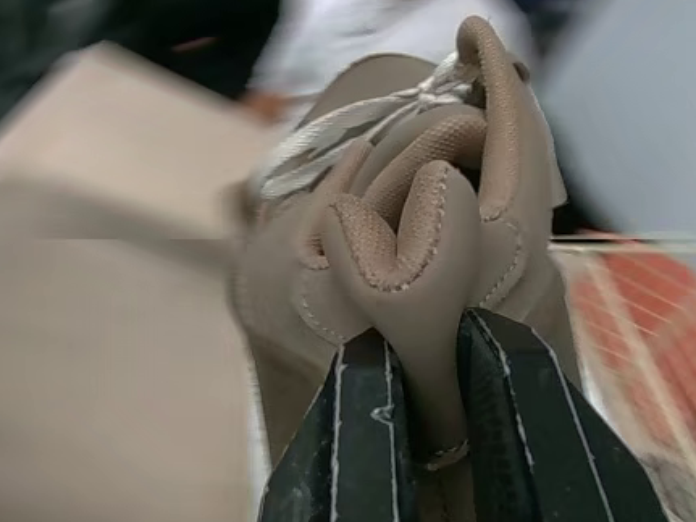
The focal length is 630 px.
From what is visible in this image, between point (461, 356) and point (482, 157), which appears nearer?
point (461, 356)

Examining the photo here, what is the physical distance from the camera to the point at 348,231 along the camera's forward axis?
0.322 feet

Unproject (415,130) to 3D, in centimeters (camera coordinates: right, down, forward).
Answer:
(1.4, -2.7, 13.1)

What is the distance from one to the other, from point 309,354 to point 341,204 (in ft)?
0.084

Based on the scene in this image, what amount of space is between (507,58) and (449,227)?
5.9 cm

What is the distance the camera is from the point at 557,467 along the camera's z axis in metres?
0.063

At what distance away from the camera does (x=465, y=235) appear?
0.093 m

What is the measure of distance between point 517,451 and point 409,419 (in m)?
0.027

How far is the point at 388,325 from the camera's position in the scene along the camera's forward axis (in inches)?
3.33

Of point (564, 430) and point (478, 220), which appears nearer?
point (564, 430)

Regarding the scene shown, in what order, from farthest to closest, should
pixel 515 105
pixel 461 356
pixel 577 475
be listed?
pixel 515 105 > pixel 461 356 > pixel 577 475

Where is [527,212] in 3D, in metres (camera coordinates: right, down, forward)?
(0.031, -0.008, 0.108)

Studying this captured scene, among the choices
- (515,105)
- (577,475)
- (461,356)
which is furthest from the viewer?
(515,105)

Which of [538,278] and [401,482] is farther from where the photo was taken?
[538,278]

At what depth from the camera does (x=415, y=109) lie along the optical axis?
143mm

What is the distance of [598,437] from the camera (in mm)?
66

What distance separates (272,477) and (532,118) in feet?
0.291

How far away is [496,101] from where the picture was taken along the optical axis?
124mm

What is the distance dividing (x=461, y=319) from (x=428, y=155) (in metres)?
0.048

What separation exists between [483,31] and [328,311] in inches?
3.04

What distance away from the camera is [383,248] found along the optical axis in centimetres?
9.5

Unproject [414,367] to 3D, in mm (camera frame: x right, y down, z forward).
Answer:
(9, 15, 87)

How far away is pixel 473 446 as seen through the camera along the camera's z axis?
8.0cm
